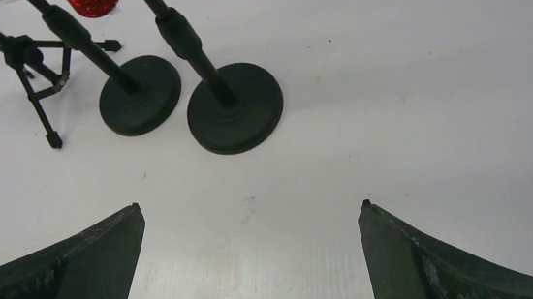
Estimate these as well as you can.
Relative to the jaws, the side-to-side position of the tripod seen at x=21, y=50 is 0.279 m to the left.
In the photo, the short stand seen at x=236, y=103 is found to the left of the gripper.
Only counting the approach direction, the short stand seen at x=236, y=103 is forward of the fingertip plane by 0.232 m.
